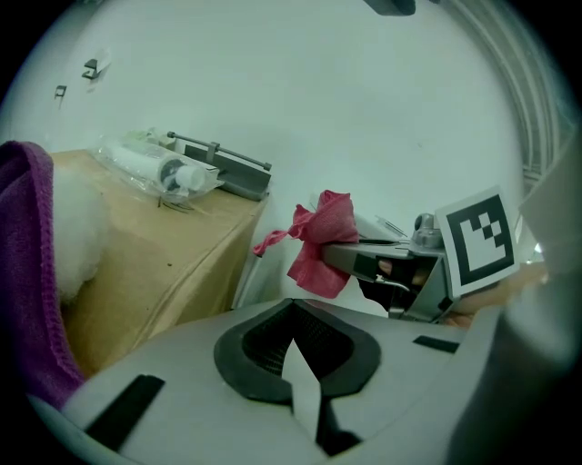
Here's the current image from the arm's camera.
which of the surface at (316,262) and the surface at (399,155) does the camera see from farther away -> the surface at (399,155)
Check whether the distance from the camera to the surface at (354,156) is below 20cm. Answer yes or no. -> no
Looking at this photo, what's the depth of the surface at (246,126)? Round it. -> 32cm
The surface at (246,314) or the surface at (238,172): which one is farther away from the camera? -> the surface at (238,172)
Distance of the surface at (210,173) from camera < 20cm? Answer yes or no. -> no
